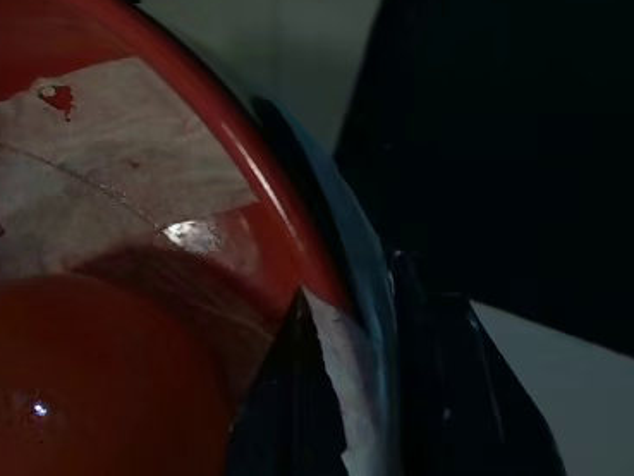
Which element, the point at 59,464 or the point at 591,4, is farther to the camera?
the point at 591,4

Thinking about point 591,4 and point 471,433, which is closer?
point 471,433

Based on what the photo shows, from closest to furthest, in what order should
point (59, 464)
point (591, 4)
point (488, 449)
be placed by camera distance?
point (488, 449) → point (59, 464) → point (591, 4)

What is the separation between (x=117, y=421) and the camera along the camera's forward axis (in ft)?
0.35

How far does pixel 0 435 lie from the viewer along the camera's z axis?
101 mm

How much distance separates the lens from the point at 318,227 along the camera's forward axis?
79mm

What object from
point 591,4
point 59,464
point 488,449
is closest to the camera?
point 488,449

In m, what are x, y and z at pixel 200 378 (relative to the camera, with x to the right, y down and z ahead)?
(-0.020, 0.024, 0.120)

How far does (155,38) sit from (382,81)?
35.08 inches

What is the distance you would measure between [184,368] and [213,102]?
5.6 cm

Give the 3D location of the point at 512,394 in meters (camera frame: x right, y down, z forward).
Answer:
(0.021, 0.017, 0.075)

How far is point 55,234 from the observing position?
138mm

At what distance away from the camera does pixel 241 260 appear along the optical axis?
119mm

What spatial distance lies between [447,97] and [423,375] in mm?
850

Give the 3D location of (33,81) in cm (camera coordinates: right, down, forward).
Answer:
(-4.8, -2.6, 11.5)

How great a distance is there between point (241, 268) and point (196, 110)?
46 mm

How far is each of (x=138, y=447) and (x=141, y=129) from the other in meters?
0.05

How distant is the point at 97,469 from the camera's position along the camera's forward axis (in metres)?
0.10

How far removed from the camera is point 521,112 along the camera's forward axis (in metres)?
0.83

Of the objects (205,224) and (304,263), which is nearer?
(304,263)

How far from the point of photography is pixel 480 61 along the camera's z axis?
0.87 m

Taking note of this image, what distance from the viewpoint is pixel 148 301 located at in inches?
4.88
